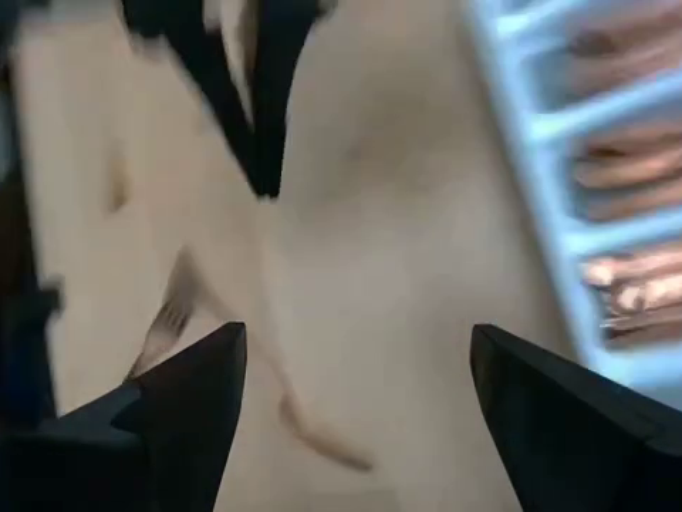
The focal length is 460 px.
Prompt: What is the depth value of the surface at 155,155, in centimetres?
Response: 31.5cm

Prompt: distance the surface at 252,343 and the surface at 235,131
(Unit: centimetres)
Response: 14.2cm

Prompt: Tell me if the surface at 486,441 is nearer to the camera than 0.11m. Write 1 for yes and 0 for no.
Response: 0

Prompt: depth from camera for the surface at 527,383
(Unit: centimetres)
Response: 8.3cm

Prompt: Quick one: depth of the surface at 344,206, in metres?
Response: 0.272m

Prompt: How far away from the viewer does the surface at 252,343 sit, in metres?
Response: 0.280m

